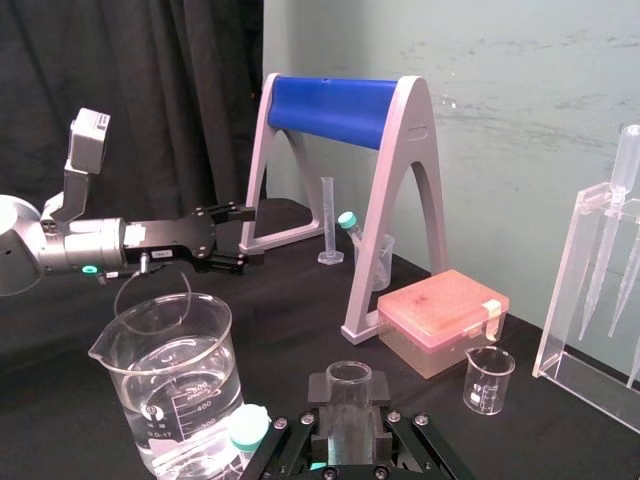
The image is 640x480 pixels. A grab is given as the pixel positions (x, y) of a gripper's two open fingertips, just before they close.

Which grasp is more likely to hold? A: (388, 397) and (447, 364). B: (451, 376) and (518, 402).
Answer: B

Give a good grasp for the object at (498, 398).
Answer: [[450, 374], [522, 395]]

